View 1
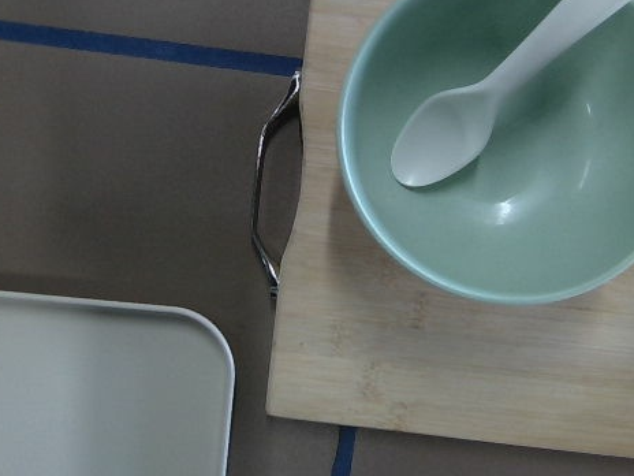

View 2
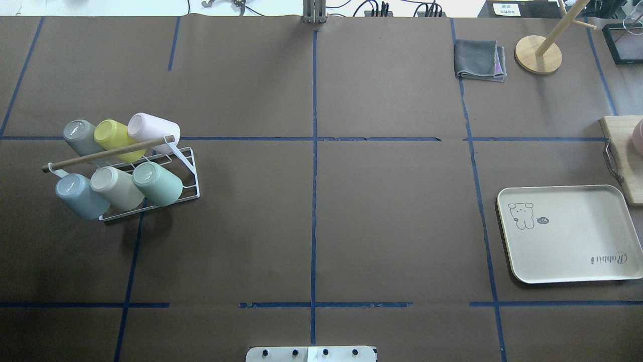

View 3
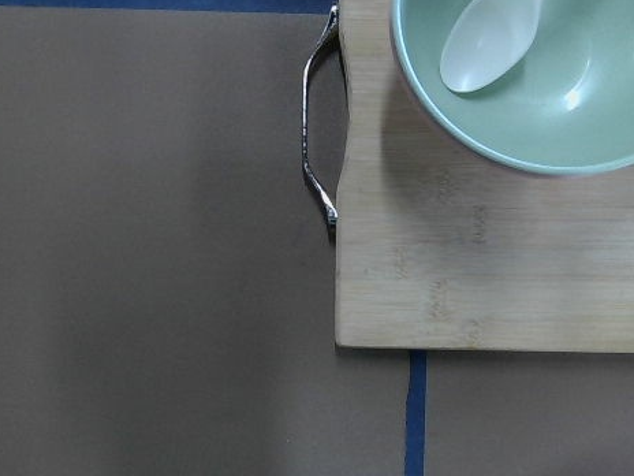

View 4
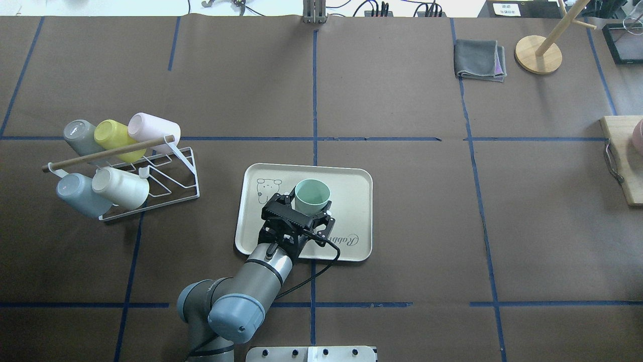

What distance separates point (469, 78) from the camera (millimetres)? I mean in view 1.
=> 289mm
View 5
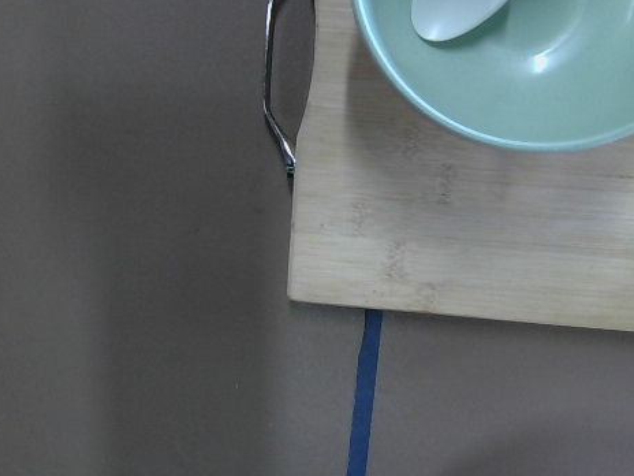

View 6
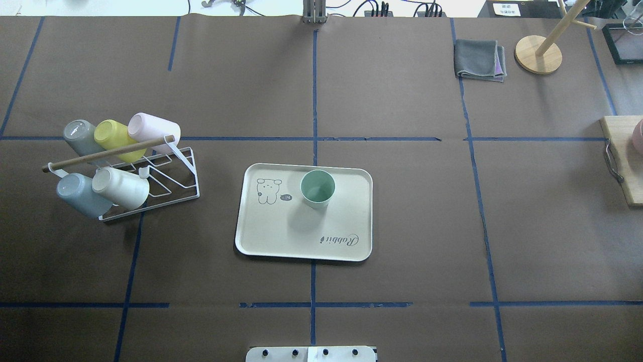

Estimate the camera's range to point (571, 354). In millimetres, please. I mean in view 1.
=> 319mm
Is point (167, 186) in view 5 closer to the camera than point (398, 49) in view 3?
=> No
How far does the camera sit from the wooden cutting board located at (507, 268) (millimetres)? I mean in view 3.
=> 316mm
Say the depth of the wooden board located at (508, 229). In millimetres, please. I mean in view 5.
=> 296mm
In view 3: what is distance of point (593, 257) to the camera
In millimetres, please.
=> 315mm
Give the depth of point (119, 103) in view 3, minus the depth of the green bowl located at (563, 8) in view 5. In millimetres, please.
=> 75mm
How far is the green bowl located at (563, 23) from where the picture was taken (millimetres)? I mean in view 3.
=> 293mm
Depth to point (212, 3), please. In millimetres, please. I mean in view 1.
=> 324mm
